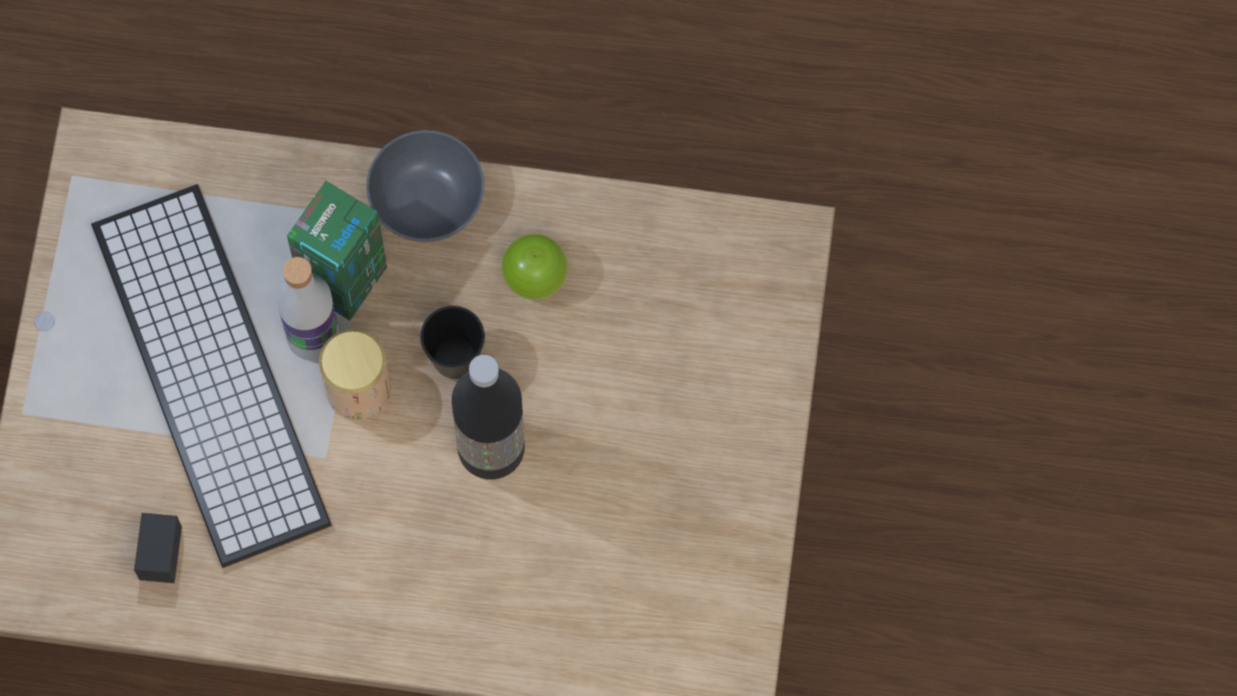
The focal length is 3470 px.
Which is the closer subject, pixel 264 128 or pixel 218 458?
pixel 218 458

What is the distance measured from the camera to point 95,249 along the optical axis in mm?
3964

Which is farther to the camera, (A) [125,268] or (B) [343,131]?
(B) [343,131]

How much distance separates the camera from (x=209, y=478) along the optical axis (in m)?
3.87

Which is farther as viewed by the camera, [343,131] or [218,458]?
[343,131]

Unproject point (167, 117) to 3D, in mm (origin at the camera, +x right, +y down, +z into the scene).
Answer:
(-641, -328, 4928)

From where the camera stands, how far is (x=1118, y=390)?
4820 mm

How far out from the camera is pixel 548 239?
12.835 ft

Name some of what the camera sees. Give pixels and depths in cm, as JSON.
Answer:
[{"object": "coin", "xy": [44, 321], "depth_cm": 393.6}, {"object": "box", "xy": [340, 245], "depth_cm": 376.9}]

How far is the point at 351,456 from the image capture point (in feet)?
12.78

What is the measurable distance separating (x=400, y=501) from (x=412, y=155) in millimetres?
406

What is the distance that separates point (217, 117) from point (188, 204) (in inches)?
38.66

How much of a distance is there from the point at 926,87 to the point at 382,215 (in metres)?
1.25

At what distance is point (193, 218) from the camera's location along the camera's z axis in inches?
155.85

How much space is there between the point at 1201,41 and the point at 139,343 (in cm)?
179.1

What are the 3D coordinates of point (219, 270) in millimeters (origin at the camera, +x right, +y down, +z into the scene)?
(-453, -88, 3940)

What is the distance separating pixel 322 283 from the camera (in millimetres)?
3790

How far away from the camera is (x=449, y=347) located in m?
3.93
